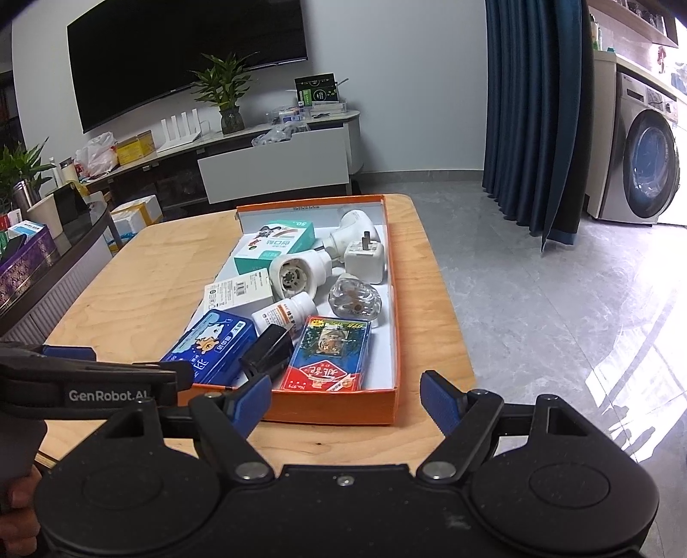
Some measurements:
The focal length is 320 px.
Q1. Distance of the wooden table @ 129,295 from the lens? Use centimeters. Reply in plain English.
A1. Somewhere near 39.9 centimetres.

Q2. the point at 408,283 further than 50 centimetres from cam
Yes or no?
A2. No.

Q3. Say which is nearer to the lens: the plant @ 225,92 or the white pill bottle @ 286,313. Reply in plain English.
A3. It looks like the white pill bottle is nearer.

Q4. Which is farther out, the blue curtain @ 533,107 or the black charger @ 268,350? Reply in plain English.
A4. It's the blue curtain.

Q5. How far from the camera would you say the red card pack @ 329,354 is? Use centimeters. Reply in plain English.
A5. It's about 25.6 centimetres away.

Q6. From where this photo was taken, how far away is the point at 312,185? Use centimeters. Reply in plain English.
A6. Roughly 121.6 centimetres.

